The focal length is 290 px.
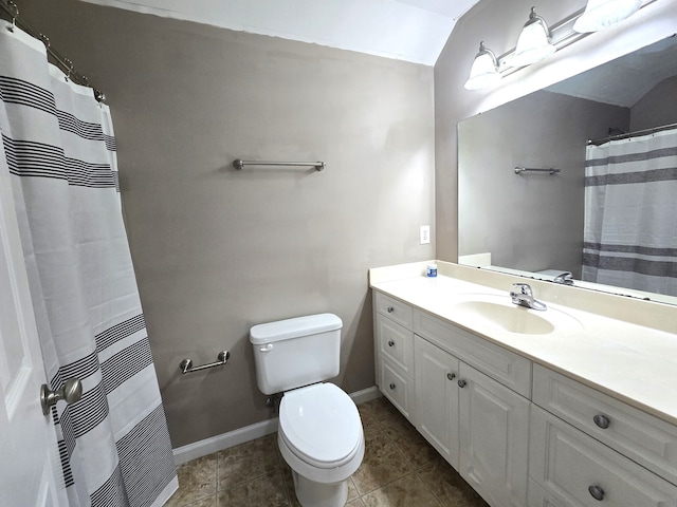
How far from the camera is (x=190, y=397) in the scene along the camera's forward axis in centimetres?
153

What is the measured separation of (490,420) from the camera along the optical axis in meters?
1.09

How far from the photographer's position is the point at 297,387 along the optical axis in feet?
5.04

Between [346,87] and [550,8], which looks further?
[346,87]

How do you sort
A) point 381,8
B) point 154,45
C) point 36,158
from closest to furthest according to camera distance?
point 36,158
point 154,45
point 381,8

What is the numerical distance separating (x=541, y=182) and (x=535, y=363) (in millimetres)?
942

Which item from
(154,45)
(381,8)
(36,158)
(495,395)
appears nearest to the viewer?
(36,158)

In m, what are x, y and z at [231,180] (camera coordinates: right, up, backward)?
(-0.54, 0.37, -1.47)

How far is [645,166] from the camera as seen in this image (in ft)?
3.47

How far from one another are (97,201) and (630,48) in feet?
6.66

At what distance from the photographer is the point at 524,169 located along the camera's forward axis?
1502 mm

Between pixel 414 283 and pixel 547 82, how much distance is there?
3.88 ft

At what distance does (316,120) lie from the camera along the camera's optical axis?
1.61 m

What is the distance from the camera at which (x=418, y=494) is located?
1.32 metres

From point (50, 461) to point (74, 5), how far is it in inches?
64.4

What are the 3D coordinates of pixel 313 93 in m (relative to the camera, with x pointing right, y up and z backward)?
(-0.14, 0.87, -1.59)

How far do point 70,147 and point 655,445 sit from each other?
1.87m

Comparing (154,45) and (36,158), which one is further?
(154,45)

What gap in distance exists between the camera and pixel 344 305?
1803 millimetres

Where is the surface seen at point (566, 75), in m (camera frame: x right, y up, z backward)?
(0.97, 0.76, -1.24)

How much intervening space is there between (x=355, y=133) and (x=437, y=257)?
988mm

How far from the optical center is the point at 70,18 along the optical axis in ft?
3.92

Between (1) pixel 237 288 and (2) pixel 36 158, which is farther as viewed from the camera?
(1) pixel 237 288
